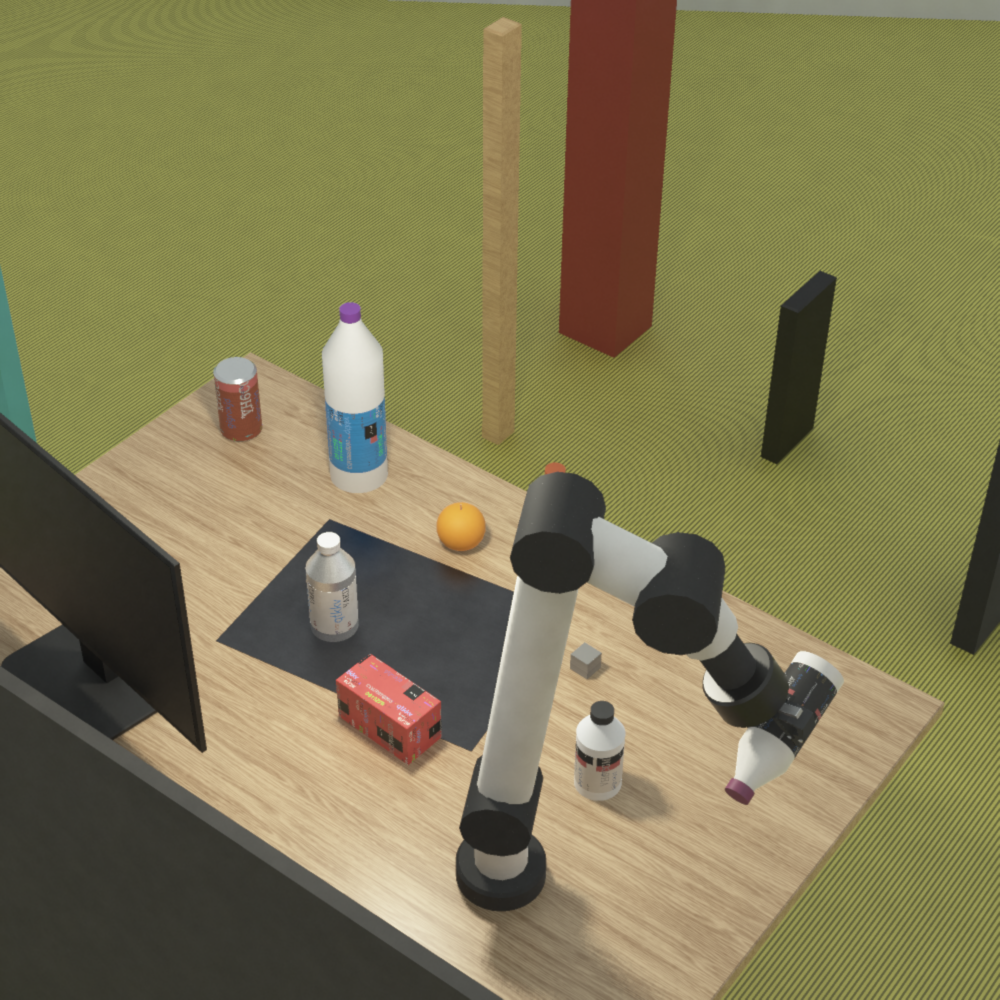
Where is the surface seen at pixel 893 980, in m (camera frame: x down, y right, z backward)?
(0.812, 0.665, -3.136)

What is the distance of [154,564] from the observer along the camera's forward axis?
215.1 cm

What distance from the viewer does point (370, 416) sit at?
2720mm

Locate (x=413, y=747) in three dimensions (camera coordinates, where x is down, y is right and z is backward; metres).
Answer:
(0.320, -0.112, -2.398)

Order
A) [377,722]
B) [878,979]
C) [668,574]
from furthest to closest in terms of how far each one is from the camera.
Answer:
1. [878,979]
2. [377,722]
3. [668,574]

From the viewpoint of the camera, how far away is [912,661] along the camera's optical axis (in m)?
3.690

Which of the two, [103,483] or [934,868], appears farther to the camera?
[934,868]

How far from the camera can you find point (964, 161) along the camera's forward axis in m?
5.105

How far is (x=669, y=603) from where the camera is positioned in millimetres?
1823

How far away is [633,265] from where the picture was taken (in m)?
4.299

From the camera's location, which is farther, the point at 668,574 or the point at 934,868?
the point at 934,868

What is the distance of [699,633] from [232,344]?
9.149ft

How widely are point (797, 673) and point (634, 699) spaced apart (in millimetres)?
506

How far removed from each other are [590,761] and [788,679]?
38.5cm

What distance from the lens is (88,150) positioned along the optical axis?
16.762 feet

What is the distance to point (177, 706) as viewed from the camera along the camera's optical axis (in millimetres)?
2312

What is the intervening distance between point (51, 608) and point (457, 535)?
22.76 inches
